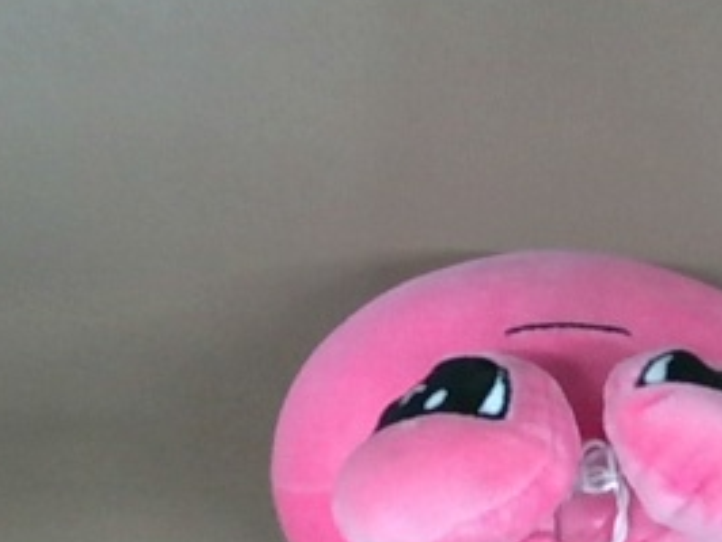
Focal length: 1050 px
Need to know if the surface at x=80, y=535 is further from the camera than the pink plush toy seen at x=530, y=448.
yes
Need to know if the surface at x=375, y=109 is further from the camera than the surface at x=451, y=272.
yes
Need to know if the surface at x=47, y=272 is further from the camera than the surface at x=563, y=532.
yes
